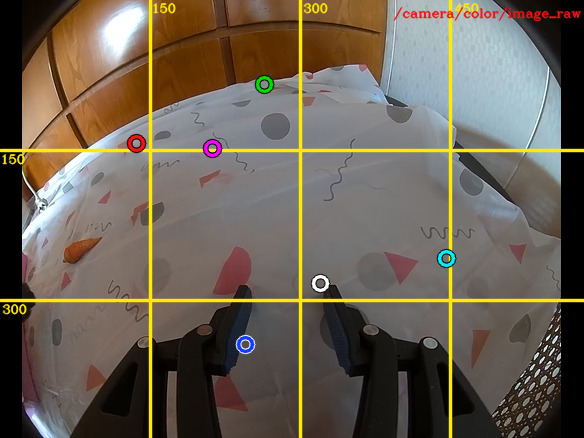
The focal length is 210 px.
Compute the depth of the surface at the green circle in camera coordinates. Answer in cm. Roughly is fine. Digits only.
34
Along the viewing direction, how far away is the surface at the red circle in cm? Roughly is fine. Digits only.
24
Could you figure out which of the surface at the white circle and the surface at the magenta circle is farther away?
surface at the magenta circle
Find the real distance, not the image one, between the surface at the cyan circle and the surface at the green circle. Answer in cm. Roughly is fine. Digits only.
42
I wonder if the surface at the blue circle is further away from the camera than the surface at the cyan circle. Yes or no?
no
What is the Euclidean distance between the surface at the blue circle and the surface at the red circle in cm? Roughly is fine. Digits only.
33
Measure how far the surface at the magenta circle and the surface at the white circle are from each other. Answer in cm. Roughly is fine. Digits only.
20
